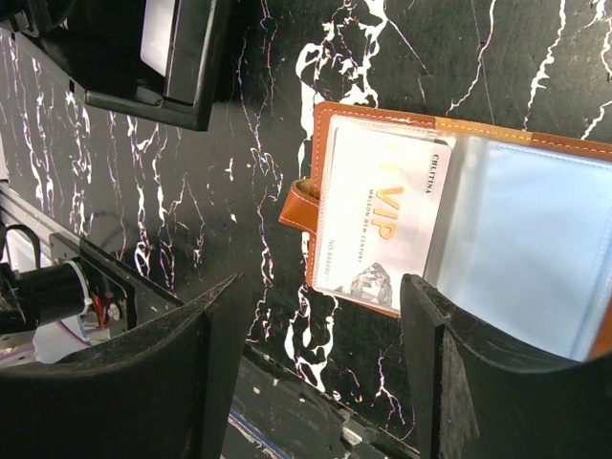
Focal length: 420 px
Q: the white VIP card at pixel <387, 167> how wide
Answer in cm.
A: ~5.7 cm
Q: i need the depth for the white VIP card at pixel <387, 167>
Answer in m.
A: ~0.191 m
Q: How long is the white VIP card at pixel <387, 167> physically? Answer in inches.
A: ~3.5 in
